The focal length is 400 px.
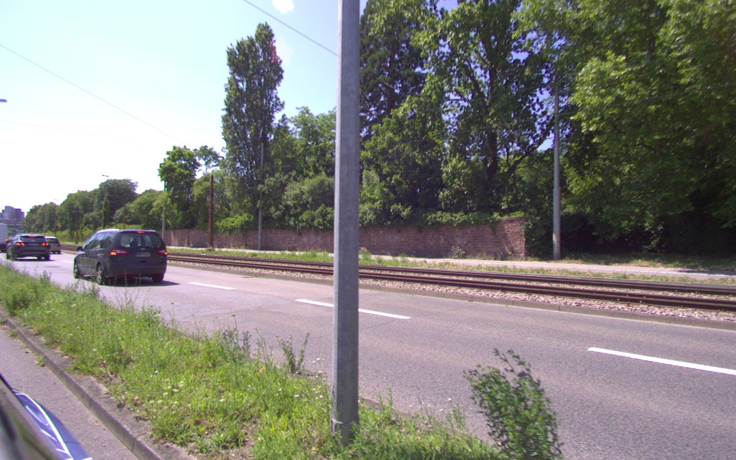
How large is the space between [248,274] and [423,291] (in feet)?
31.2

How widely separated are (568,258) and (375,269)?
412 inches

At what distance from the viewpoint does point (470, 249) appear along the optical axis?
77.5 feet

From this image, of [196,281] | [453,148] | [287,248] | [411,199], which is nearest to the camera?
[196,281]

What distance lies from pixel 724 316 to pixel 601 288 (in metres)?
4.22

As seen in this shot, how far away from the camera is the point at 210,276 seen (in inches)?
697

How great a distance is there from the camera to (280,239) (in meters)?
37.5

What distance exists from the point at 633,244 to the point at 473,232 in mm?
15358

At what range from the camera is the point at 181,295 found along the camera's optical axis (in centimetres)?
1099

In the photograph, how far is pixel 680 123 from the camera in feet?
54.5

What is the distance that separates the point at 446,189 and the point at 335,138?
24.8 metres

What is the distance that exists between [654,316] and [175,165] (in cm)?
5422

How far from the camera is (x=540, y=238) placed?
21.4 metres

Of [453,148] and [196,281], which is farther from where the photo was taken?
[453,148]

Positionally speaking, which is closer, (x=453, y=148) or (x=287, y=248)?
(x=453, y=148)

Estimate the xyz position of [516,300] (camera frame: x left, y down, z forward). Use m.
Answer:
(-3.60, 1.65, 9.70)

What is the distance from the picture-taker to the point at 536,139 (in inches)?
858

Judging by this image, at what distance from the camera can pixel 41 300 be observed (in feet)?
25.1

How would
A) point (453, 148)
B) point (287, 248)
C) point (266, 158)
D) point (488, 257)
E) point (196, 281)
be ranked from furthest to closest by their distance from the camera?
point (266, 158) > point (287, 248) > point (453, 148) > point (488, 257) > point (196, 281)

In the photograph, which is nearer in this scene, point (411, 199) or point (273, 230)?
point (411, 199)

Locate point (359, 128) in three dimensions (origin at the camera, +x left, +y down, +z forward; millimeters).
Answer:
(52, -622, 2511)

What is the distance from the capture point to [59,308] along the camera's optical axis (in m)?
7.59

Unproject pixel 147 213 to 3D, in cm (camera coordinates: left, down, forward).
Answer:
(3310, -240, 5983)
